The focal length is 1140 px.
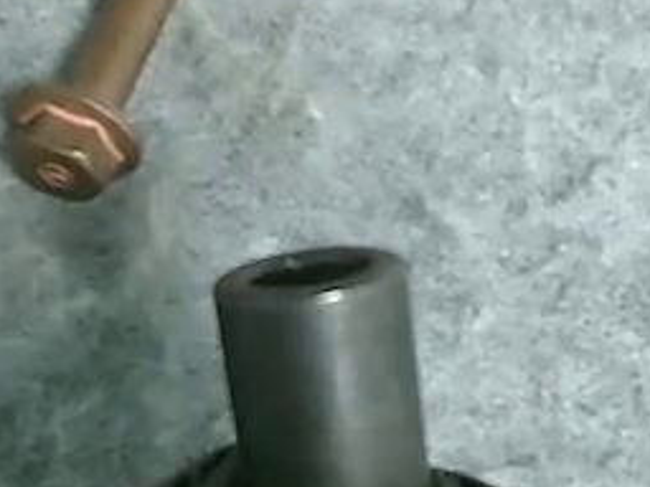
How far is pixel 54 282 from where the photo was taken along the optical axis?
17.4 centimetres

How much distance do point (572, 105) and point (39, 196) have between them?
0.308 feet

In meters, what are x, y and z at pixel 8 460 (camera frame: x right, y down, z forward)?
(-0.044, 0.030, 0.162)

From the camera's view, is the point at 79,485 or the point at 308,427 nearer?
the point at 308,427

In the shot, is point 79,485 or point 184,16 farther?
point 184,16

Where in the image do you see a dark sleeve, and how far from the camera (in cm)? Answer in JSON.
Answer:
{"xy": [318, 402], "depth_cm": 11.0}

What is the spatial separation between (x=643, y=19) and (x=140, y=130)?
99 mm

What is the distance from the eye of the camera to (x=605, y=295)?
19.0 centimetres

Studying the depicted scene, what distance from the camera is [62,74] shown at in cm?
19.1

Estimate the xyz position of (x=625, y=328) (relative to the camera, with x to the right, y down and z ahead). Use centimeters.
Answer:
(5.0, 1.4, 18.7)

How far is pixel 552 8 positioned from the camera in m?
0.215

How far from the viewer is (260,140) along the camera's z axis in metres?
0.191

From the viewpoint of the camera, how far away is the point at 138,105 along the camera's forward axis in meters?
0.190

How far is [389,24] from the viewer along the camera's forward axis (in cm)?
20.6

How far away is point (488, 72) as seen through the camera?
0.205 m

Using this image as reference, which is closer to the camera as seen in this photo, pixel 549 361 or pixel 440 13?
pixel 549 361

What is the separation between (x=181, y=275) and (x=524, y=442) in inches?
2.33
